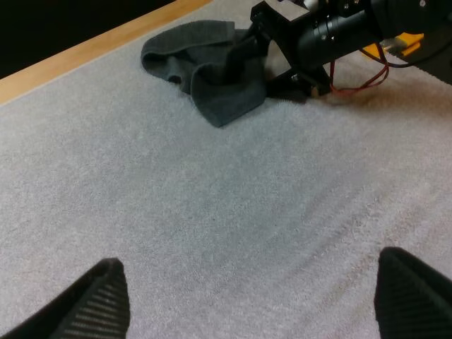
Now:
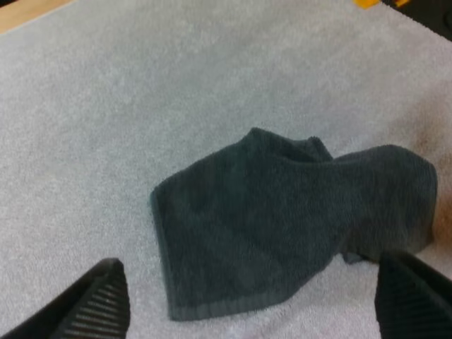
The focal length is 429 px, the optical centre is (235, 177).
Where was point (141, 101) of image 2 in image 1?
[159, 153]
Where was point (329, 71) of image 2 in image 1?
[339, 120]
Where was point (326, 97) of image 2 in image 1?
[337, 145]
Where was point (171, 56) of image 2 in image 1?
[187, 110]
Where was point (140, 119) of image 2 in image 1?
[157, 171]
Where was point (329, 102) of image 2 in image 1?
[340, 151]
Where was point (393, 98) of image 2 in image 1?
[403, 146]
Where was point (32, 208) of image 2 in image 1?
[53, 261]
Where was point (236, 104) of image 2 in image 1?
[249, 154]
